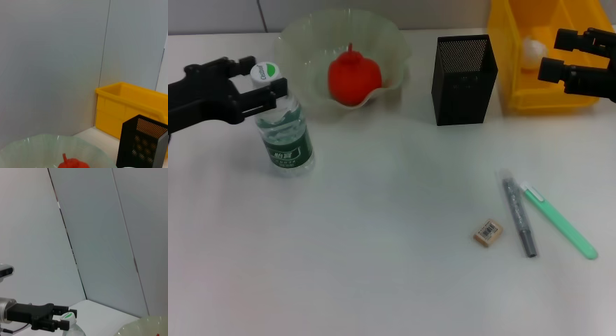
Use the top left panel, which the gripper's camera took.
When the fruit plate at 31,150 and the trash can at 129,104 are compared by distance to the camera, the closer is the fruit plate.
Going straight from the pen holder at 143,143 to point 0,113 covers 266 mm.
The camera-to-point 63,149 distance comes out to 443 mm.
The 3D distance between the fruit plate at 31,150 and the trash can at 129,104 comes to 255 mm.
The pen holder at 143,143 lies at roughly 402 mm from the camera.
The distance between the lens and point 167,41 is 864 mm.
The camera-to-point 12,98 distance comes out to 386 mm.
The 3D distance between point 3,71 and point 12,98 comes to 57 mm.
